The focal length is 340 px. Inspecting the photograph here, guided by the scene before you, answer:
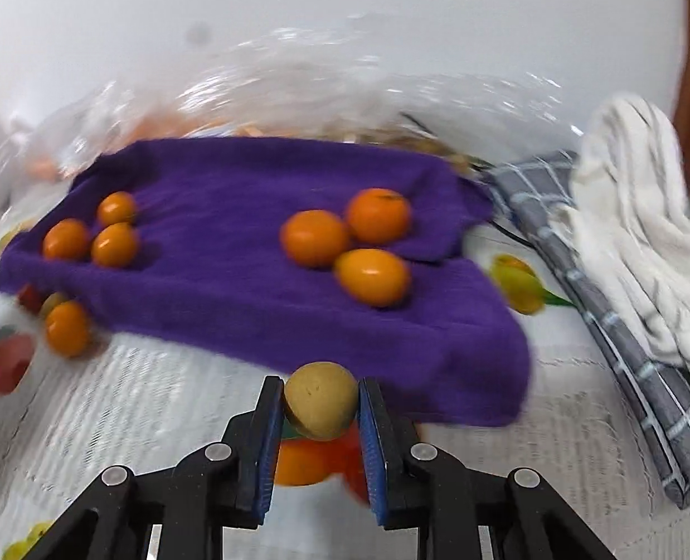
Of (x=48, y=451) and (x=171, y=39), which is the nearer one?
(x=48, y=451)

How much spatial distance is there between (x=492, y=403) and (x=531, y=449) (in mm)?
34

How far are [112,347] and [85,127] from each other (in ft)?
1.078

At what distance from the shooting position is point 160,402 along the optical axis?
14.8cm

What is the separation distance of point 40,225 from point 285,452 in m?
0.267

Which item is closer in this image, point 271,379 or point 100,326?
point 271,379

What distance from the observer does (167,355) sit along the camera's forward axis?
168 mm

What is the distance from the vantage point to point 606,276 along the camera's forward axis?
184 mm

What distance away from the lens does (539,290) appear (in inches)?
8.91

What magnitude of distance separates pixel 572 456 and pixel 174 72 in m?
0.570

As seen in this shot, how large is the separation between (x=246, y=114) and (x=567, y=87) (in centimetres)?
36.8

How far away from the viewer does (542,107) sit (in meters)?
0.264

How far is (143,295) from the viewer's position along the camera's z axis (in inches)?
6.27

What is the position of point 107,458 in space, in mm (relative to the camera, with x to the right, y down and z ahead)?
(-114, 86, 120)

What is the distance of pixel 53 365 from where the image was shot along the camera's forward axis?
0.495ft

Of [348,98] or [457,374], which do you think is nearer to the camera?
[457,374]

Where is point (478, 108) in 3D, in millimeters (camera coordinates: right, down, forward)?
(124, -157, 269)

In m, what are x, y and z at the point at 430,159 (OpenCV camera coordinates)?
(0.077, -0.107, 0.286)

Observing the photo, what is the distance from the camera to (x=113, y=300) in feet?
0.537

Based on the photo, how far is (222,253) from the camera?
0.744 feet

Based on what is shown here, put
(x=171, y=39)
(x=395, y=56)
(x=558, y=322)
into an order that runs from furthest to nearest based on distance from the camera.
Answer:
(x=171, y=39), (x=395, y=56), (x=558, y=322)

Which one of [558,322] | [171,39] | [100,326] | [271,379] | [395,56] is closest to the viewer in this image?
[271,379]

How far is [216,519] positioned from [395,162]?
0.290m
